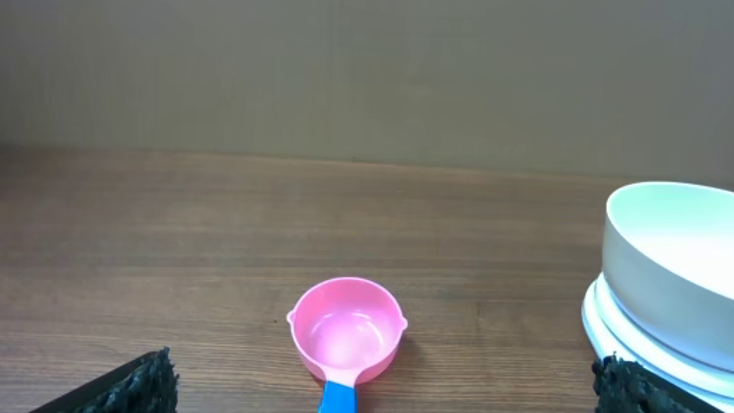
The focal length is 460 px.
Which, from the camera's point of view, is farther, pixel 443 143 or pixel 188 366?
pixel 443 143

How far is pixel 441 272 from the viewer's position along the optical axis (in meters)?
0.408

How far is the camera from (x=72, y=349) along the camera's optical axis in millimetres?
320

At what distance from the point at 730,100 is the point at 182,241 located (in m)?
0.676

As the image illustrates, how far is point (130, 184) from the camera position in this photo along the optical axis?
0.544 m

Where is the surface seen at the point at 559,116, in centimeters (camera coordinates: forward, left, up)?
(58.2, -25.3, 11.8)

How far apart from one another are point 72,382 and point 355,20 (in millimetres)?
450

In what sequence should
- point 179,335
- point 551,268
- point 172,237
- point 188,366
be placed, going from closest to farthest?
1. point 188,366
2. point 179,335
3. point 551,268
4. point 172,237

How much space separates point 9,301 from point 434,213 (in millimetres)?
382

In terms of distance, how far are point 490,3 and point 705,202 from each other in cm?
32.1

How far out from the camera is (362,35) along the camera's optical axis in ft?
1.814

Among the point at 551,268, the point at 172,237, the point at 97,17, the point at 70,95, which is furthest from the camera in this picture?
the point at 70,95

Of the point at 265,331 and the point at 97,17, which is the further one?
the point at 97,17

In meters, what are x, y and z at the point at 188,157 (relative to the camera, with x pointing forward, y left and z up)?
(0.615, 0.233, 0.064)

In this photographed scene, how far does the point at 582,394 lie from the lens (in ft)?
0.955

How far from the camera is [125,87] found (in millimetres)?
599

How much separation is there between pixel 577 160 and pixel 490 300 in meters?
0.330

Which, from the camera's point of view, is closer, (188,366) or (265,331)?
(188,366)

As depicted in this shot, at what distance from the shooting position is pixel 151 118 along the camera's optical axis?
0.617 meters

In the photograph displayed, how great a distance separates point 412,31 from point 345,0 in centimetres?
8.5

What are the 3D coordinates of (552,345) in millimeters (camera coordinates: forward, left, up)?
(331, -140, -105)

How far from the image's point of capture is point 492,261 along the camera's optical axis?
42.6 centimetres

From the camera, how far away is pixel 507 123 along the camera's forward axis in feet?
1.938
